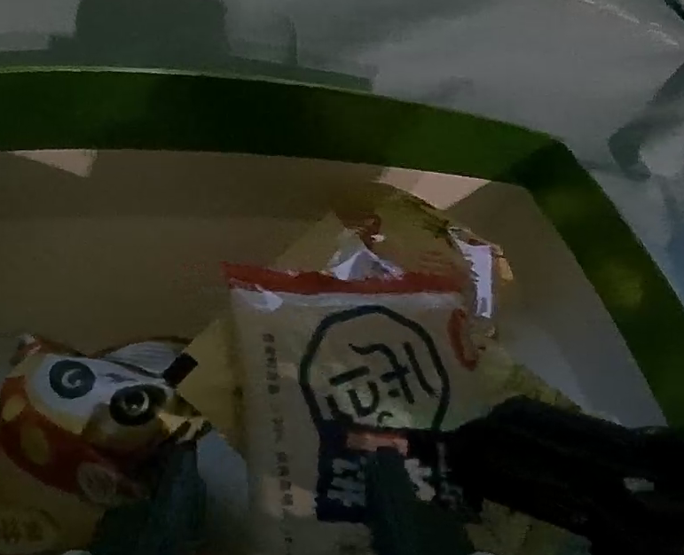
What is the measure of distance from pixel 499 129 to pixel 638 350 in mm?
118

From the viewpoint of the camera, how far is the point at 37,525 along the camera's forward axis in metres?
0.100

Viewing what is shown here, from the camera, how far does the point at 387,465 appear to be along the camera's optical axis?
0.108 metres

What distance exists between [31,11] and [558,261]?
1.033 ft

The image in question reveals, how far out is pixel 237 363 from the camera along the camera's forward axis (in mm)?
125

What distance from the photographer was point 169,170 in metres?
0.193

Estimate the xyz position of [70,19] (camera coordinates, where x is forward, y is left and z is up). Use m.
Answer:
(0.260, 0.151, 0.154)

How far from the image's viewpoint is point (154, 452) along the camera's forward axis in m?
0.112

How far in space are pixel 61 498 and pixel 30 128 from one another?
127 millimetres

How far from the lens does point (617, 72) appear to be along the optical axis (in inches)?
17.81

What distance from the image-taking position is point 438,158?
0.245 metres

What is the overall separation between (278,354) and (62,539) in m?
0.068

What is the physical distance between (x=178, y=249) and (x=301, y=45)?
203 mm

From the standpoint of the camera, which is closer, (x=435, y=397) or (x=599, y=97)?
(x=435, y=397)

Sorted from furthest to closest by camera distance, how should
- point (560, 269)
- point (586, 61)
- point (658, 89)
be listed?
1. point (658, 89)
2. point (586, 61)
3. point (560, 269)

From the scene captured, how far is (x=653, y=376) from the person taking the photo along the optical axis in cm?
20.7

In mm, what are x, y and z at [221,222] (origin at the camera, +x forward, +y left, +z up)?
(195, 44, 21)

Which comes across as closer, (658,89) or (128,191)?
(128,191)

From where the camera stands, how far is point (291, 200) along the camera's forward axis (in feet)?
0.692

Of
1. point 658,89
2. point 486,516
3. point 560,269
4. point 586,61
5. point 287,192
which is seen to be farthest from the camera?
point 658,89

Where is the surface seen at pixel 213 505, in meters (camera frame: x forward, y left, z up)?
(0.112, 0.028, -0.051)

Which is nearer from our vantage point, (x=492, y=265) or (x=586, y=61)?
(x=492, y=265)

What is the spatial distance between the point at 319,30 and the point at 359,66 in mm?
35
